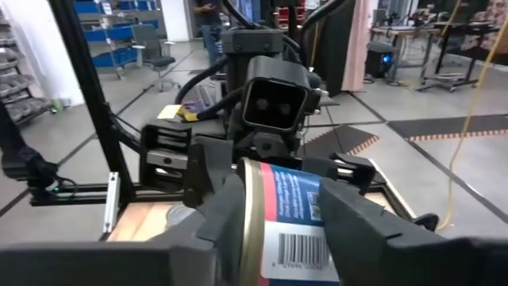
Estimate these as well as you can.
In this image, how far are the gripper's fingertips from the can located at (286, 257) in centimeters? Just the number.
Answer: 3
